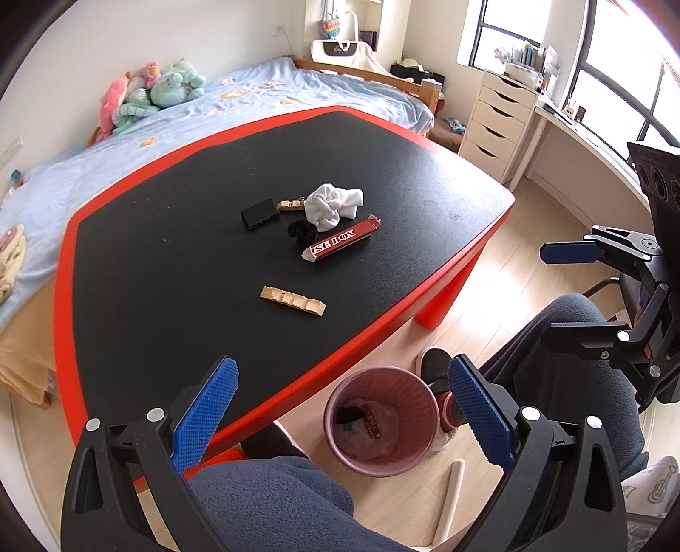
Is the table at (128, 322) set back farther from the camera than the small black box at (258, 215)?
no
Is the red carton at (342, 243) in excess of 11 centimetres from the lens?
yes
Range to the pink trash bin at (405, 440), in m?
0.492 metres
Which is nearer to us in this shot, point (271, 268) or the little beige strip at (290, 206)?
point (271, 268)
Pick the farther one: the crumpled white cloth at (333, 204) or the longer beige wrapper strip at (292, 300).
the crumpled white cloth
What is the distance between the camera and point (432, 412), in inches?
16.8 inches
